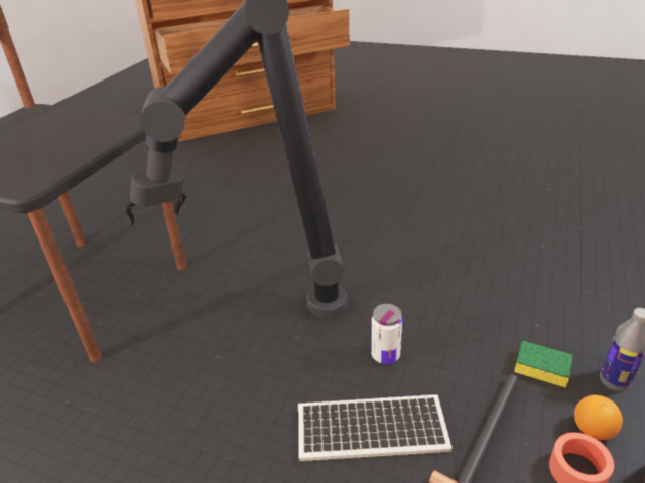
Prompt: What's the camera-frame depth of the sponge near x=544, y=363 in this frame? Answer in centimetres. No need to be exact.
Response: 120

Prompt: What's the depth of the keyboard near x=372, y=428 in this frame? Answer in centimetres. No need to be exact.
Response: 110

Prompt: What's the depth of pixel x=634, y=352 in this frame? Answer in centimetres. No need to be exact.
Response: 110

